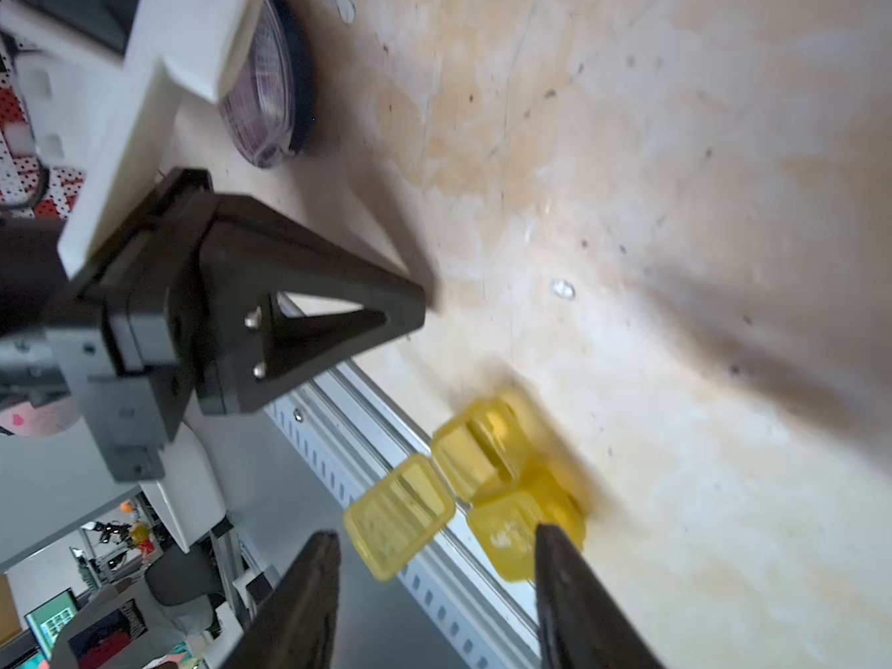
In the image, the sideways direction toward the round navy pillbox at [272, 96] for the gripper is left.
The small amber pillbox at [506, 474] is offset from the round navy pillbox at [272, 96], in the camera's directions, by 3.7 inches right, 5.5 inches down and 0.9 inches back.
